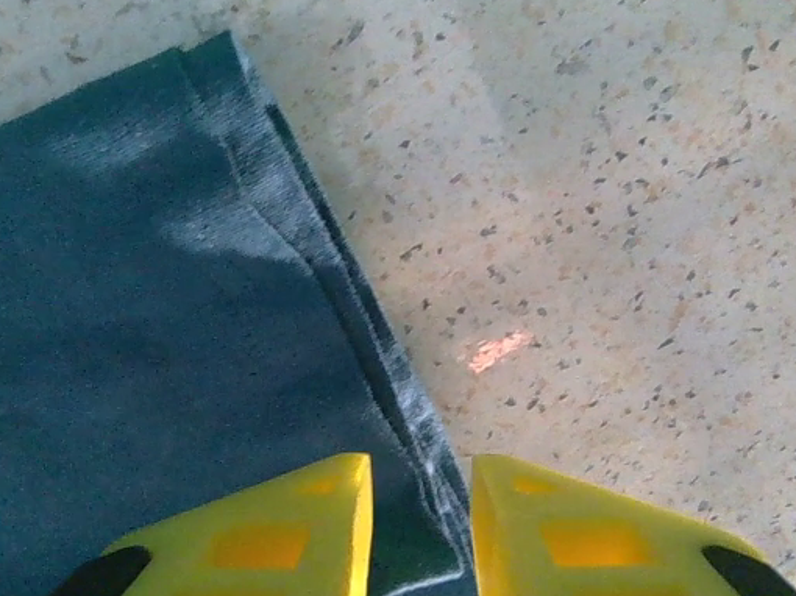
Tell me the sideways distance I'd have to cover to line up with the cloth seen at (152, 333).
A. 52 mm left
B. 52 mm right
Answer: A. 52 mm left
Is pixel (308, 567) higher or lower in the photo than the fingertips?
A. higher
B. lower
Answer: B. lower
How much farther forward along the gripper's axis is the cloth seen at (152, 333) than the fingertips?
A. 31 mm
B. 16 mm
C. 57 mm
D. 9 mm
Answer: A. 31 mm
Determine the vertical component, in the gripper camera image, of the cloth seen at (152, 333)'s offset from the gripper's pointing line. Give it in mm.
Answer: 7 mm up
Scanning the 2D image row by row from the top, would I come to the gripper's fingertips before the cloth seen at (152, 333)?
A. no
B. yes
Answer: A. no
